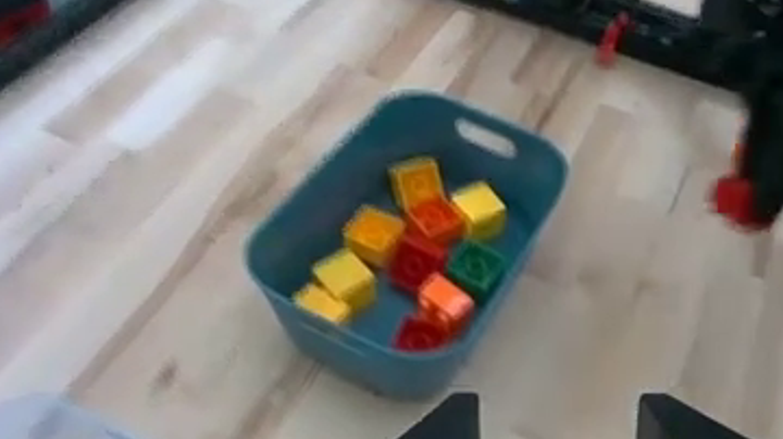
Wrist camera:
Prompt: Reading the camera's view from left to right, is the gripper reached before the orange block at (444, 303)?
A) yes
B) no
Response: B

Prompt: Moving your eyes downward from the top of the picture, which do you hit first: the orange block at (444, 303) or the yellow block at (479, 205)?
A) the orange block
B) the yellow block
Response: B

